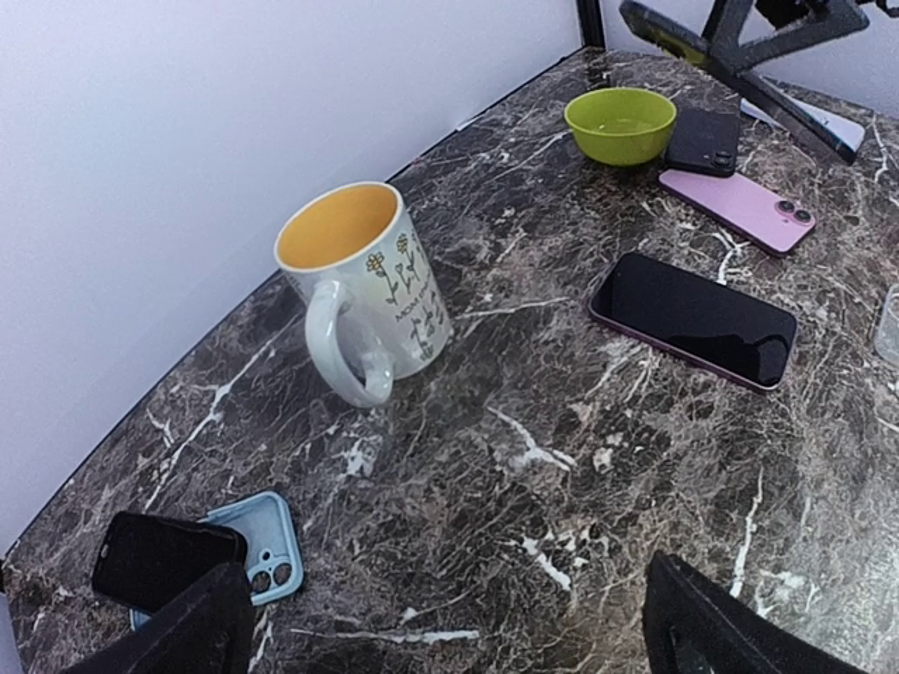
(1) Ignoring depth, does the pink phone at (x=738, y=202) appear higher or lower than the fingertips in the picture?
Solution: higher
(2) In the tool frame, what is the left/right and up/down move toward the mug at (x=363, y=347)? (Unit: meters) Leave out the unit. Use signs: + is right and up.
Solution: [-0.052, -0.045]
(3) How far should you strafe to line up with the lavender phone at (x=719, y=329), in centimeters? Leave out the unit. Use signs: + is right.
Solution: 18.6
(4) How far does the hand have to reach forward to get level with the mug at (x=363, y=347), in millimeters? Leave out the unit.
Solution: 220
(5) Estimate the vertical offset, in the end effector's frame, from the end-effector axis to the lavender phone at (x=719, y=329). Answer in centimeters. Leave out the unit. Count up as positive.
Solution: -2.4
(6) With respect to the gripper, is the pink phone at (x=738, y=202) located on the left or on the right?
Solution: right
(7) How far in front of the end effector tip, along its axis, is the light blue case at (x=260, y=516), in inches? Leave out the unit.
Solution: 6.4
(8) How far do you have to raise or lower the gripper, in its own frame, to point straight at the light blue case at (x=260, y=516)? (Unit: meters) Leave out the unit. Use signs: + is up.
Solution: -0.148
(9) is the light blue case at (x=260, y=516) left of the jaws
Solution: yes
